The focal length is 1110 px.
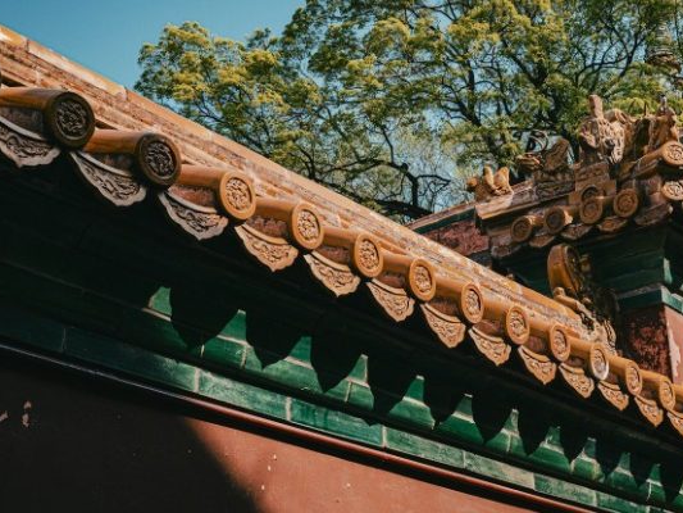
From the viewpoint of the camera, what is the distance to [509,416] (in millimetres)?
4797

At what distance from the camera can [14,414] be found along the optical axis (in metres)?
3.02

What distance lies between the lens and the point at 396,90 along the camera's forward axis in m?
19.6

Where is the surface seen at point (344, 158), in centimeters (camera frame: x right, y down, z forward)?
(5, -186, 2105)

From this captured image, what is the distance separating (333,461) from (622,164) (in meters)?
3.01

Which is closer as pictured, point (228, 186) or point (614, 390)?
point (228, 186)

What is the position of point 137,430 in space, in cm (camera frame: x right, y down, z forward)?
(-61, 52, 334)

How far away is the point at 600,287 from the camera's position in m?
6.24

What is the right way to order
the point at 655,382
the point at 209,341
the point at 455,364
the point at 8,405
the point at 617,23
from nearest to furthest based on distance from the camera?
1. the point at 8,405
2. the point at 209,341
3. the point at 455,364
4. the point at 655,382
5. the point at 617,23

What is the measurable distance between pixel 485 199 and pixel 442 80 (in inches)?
511

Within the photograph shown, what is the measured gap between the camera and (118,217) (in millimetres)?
3297

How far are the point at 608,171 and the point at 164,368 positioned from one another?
3.57m

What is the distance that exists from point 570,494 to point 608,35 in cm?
1612

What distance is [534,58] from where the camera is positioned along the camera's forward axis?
64.3 feet

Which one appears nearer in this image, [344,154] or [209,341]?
[209,341]

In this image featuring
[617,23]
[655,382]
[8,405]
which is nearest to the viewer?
[8,405]

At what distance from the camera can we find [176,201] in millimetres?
3158

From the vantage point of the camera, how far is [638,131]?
625 centimetres

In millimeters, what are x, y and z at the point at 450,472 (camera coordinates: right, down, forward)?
(436, 865, 4431)

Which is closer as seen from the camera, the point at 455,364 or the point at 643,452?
the point at 455,364

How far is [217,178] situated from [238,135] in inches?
663

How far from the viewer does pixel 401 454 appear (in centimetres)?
423

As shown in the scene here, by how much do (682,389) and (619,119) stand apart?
172cm
